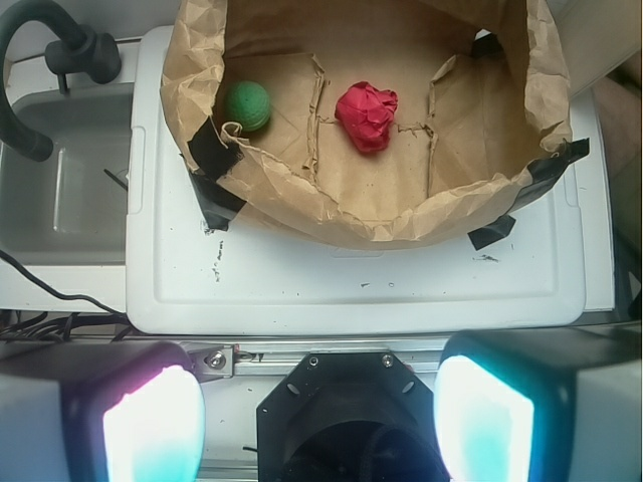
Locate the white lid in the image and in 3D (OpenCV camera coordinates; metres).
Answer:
(353,287), at (0.040, 0.035, 0.282)

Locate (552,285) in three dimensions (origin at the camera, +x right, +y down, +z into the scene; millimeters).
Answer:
(216, 35, 277)

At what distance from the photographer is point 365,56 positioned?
11.74 inches

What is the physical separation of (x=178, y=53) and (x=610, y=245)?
38.4 centimetres

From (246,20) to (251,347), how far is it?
278mm

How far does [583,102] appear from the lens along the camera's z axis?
291 mm

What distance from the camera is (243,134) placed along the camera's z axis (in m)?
0.296

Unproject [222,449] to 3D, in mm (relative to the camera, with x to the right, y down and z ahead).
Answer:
(-71, 174, 275)

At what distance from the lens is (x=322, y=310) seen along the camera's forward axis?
281mm

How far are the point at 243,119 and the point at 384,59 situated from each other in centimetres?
14.3

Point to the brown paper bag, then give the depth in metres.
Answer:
[332, 215], 0.162 metres

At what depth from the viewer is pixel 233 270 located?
0.287m

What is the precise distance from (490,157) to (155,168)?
0.988 feet

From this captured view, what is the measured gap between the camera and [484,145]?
0.941 feet

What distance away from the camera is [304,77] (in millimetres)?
298

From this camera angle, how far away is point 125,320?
29.1 cm

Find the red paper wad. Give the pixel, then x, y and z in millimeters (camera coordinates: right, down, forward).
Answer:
(368, 116), at (49, -101, 256)
